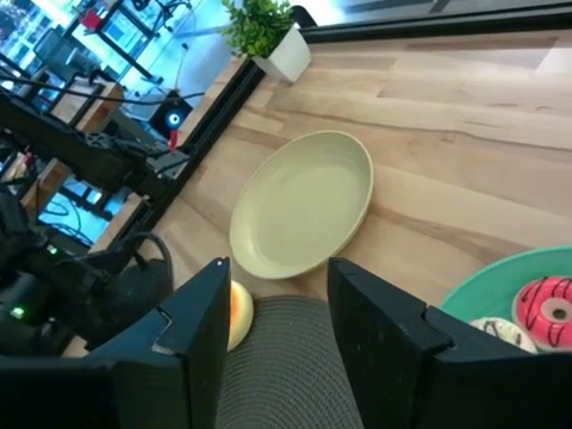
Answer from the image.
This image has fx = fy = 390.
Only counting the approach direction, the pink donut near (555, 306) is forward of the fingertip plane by 10.8 cm.
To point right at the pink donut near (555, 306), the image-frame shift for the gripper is down.
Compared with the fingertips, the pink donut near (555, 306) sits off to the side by 18.1 cm right.
